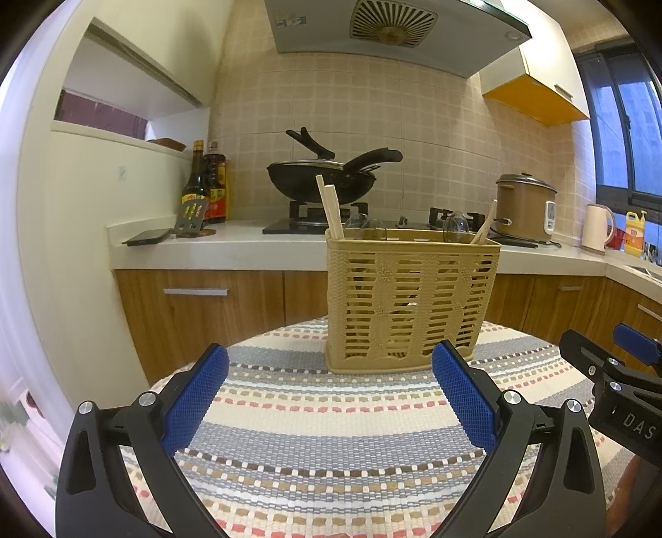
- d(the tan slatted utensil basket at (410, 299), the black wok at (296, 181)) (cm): 47.4
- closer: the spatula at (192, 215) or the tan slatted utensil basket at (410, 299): tan slatted utensil basket
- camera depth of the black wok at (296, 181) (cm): 60.0
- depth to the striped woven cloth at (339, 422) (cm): 19.7
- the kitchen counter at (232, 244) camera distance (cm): 40.7
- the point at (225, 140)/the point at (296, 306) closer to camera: point at (296, 306)
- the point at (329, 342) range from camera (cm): 26.4
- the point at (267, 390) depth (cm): 23.3
